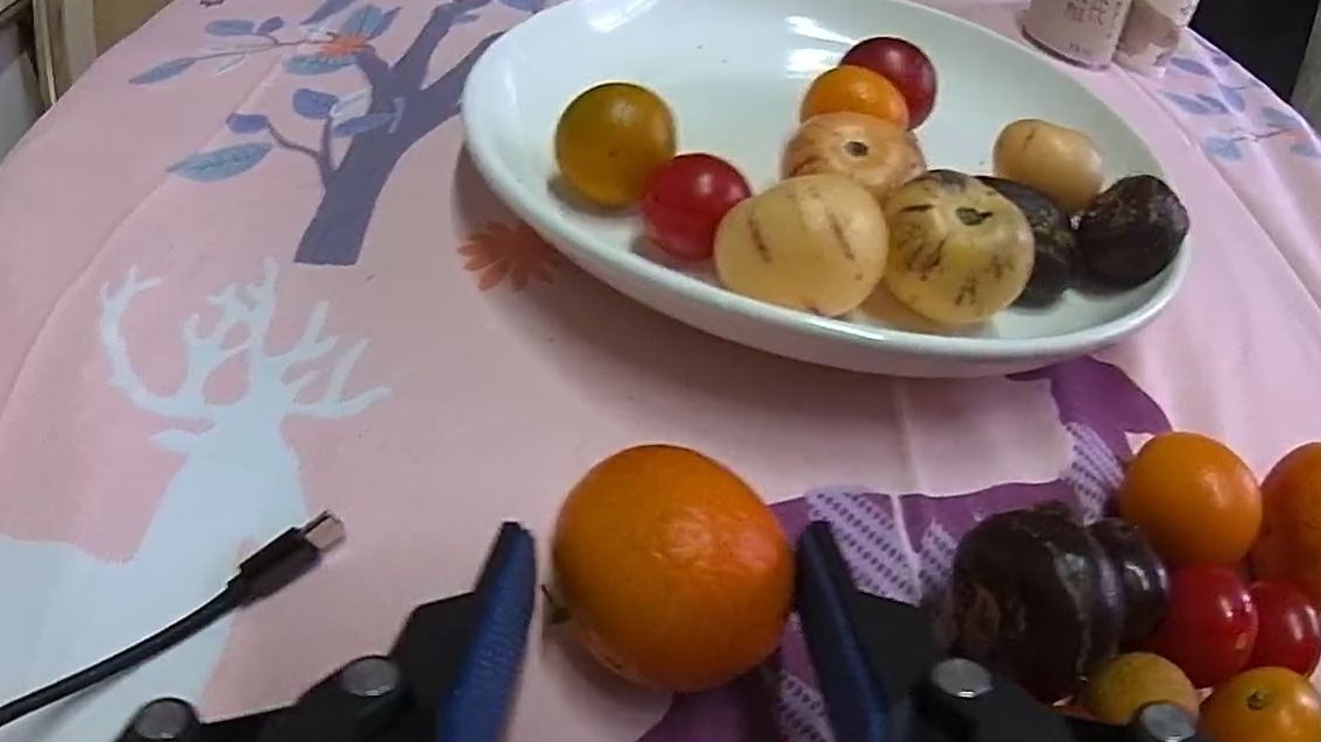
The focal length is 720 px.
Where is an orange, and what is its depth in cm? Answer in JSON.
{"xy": [675, 569], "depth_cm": 10.4}
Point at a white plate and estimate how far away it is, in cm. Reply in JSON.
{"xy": [733, 54], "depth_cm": 29.6}
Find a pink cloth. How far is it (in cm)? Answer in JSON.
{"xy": [241, 296], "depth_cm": 19.1}
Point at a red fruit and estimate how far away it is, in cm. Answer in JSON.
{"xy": [1206, 631], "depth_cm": 11.1}
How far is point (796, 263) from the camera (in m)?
0.154
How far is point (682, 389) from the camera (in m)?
0.179
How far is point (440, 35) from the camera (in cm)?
31.6
